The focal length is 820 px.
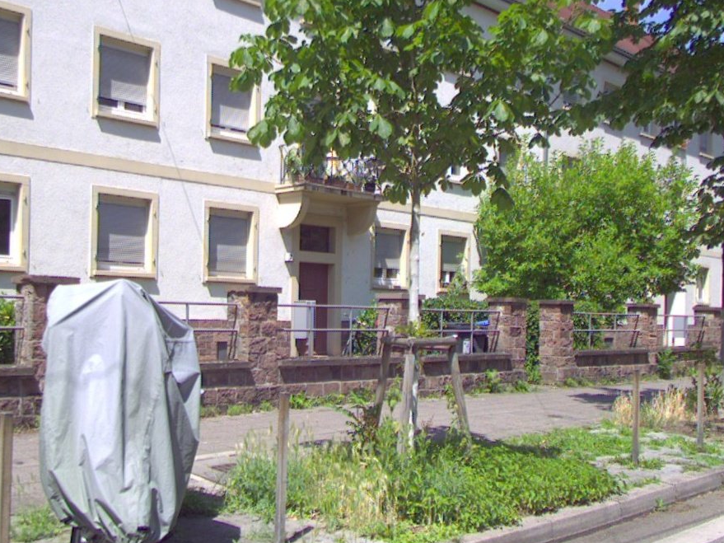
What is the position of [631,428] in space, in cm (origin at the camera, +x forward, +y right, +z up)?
(1033, 322, -185)

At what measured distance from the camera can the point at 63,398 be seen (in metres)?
3.89

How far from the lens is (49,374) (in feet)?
12.9

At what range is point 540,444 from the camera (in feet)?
28.8

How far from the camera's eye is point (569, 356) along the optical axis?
16.0 metres

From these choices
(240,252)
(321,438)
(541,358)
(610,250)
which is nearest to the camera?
(321,438)

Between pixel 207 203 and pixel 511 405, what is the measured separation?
26.8ft

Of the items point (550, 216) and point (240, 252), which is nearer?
point (240, 252)

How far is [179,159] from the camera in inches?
662

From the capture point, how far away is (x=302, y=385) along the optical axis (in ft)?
36.0

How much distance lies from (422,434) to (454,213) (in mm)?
16215

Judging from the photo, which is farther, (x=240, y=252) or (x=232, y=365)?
(x=240, y=252)

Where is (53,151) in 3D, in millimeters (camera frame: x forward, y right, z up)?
(14727, -5726, 2166)

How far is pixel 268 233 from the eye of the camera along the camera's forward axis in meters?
18.5

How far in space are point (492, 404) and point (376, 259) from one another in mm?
9730

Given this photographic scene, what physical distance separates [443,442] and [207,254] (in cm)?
1058

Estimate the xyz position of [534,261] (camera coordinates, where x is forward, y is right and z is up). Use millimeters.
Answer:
(21403, 4278, 215)

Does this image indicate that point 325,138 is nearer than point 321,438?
Yes

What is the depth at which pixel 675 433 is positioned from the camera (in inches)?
401

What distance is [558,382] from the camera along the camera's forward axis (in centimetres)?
1587

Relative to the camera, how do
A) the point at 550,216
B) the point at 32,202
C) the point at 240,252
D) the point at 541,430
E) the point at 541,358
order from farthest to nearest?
the point at 550,216 → the point at 240,252 → the point at 541,358 → the point at 32,202 → the point at 541,430

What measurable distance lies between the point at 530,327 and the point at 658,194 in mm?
7967

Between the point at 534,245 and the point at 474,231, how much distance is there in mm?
3055
